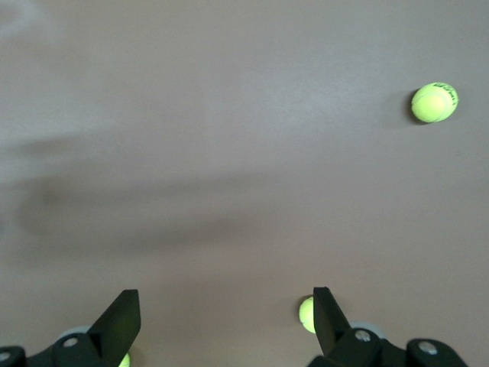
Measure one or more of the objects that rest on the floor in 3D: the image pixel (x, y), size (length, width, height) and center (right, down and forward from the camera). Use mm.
- yellow-green tennis ball: [435, 102], [63, 62, 54], [323, -139, 507] mm

